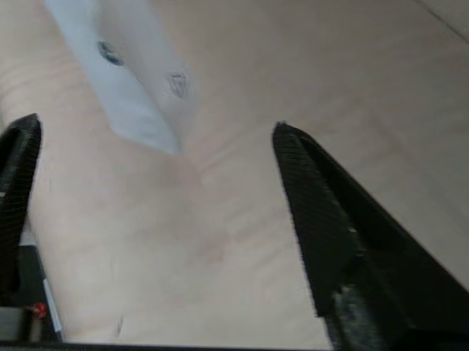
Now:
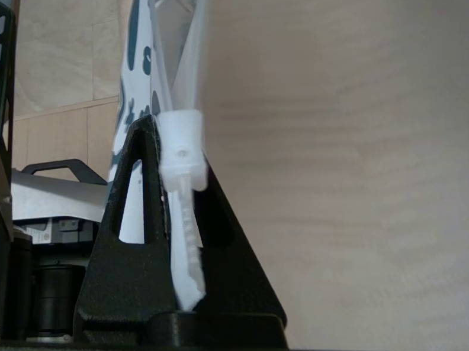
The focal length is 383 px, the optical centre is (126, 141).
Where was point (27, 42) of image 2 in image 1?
out of view
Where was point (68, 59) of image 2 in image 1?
out of view
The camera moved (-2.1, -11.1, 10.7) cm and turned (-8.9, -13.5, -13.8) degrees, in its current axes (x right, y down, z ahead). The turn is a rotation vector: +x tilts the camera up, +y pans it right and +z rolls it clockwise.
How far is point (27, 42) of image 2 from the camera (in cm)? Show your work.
Same point in image 1: out of view, so can't triangulate
Depth: about 151.9 cm
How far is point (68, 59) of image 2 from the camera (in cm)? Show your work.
Same point in image 1: out of view, so can't triangulate
Depth: about 139.9 cm
